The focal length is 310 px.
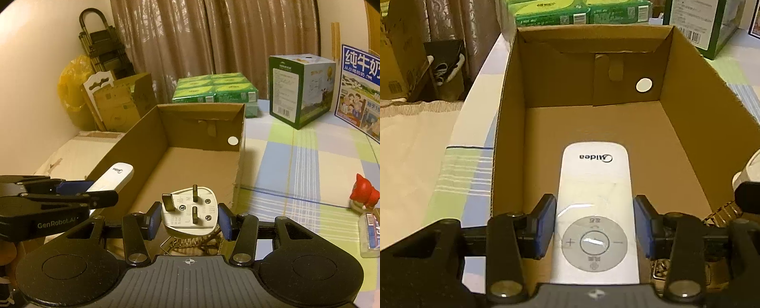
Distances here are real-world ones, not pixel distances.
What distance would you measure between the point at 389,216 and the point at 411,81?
0.621 meters

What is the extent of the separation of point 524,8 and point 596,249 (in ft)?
1.542

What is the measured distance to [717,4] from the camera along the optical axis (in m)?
0.470

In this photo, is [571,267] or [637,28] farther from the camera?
[637,28]

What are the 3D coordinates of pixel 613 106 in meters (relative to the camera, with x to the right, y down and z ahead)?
(0.065, -0.071, 0.446)

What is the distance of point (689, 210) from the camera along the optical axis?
0.318m

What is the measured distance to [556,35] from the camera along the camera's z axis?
1.180 ft

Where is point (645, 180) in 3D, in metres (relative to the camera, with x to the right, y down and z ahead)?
(0.088, 0.032, 0.352)

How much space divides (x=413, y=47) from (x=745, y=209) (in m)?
1.219

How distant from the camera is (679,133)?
392 mm

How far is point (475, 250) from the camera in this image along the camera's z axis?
9.6cm

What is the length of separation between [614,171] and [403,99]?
1.090 meters

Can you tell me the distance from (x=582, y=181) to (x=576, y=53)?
0.870 ft

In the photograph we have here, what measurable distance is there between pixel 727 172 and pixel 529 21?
1.228 ft

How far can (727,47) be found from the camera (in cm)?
59.4

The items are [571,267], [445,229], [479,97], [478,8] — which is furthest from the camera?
[478,8]

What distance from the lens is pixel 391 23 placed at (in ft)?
2.723

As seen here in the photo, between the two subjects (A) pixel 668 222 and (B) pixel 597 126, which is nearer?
(A) pixel 668 222

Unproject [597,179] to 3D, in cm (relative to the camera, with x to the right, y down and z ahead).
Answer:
(1.4, 1.3, 15.8)

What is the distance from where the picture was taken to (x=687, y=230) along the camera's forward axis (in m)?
0.089

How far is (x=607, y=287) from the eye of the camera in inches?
2.54

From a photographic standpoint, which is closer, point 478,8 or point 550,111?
point 550,111

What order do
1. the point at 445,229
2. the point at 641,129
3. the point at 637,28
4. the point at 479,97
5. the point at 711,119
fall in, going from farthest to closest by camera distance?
1. the point at 479,97
2. the point at 641,129
3. the point at 637,28
4. the point at 711,119
5. the point at 445,229
